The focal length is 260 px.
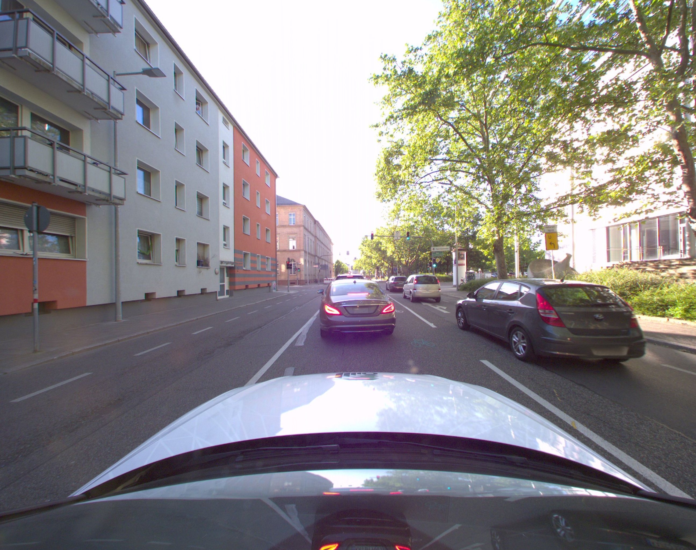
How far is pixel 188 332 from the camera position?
7.72 meters

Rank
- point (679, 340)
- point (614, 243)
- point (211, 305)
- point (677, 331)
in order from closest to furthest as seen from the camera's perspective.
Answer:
point (679, 340), point (677, 331), point (211, 305), point (614, 243)

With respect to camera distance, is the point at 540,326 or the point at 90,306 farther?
the point at 90,306

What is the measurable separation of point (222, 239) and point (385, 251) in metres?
52.7

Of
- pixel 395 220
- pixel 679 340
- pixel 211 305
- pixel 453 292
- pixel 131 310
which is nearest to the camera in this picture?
pixel 679 340

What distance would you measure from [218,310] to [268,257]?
13.7m

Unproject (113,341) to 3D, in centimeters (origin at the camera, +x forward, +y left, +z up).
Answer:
(666, 611, -172)

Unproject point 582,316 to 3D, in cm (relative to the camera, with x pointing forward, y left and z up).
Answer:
(404, -356, -66)

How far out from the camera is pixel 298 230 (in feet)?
147

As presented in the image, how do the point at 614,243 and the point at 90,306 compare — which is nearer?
the point at 90,306

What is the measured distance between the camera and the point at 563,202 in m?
14.9

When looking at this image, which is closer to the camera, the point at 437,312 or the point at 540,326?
the point at 540,326

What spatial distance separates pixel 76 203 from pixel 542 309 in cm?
1246

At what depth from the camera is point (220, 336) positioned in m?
7.07

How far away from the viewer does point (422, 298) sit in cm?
1491

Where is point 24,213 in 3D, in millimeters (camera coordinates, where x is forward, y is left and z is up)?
(6956, 8766, 1593)

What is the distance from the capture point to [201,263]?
1427 centimetres

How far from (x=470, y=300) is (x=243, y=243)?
1758 centimetres

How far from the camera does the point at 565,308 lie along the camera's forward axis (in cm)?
410

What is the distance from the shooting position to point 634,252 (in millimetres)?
18629

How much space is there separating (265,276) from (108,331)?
16.7 meters

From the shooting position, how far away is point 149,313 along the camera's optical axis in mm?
10862

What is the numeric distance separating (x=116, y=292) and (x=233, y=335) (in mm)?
5391
